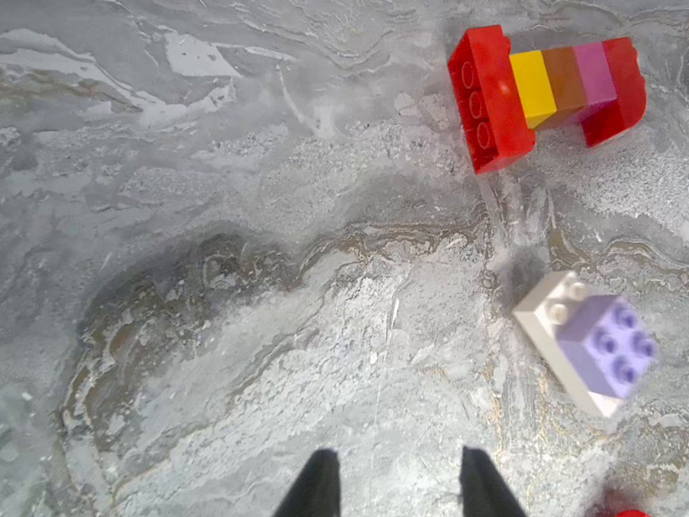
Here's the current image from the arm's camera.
Sliding the yellow brick @ (528,65) over to the lilac brick @ (608,346) would move it in the image in this vertical direction: down.
In the image, the sideways direction toward the yellow brick @ (528,65) for the gripper is right.
From the lilac brick @ (608,346), the jaws are off to the left as seen in the photo.
